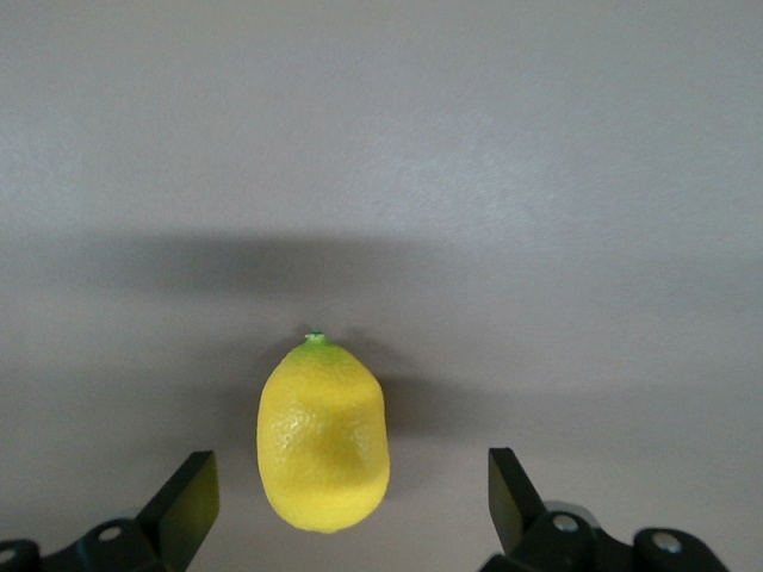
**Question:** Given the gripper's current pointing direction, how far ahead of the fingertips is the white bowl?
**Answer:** Not visible

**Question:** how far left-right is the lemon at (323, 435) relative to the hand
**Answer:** Left by 14 mm

